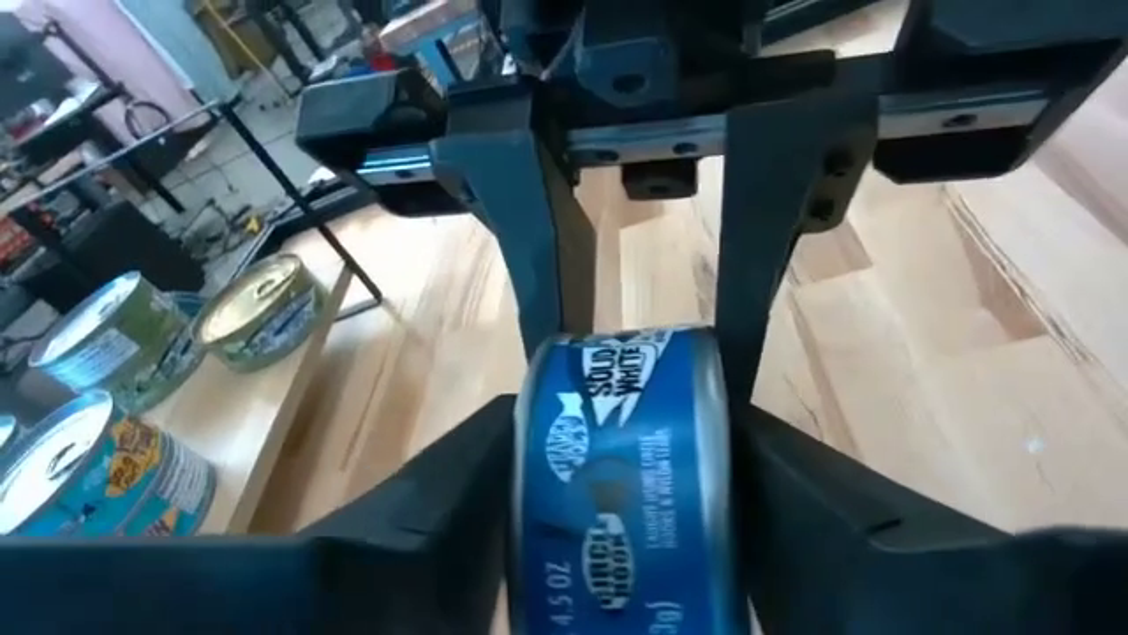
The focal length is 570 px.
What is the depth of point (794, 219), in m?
0.12
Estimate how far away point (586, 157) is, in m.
0.15
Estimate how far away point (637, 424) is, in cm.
8.7
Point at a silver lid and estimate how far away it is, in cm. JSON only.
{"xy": [67, 433], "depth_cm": 27.0}
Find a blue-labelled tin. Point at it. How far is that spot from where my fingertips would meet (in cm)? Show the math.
Where the fingertips would meet: at (620, 423), depth ≈ 11.0 cm
Blue-labelled tin: at (621, 552), depth ≈ 8.0 cm
Forward = object depth − fingertip depth = 8.0 − 11.0 = -3.0 cm
Right of the fingertips ≈ -0.3 cm
Down from the fingertips ≈ 1.3 cm
Distance = √(forward² + right² + down²) = √((-3.0)² + (-0.3)² + 1.3²) = 3.3 cm
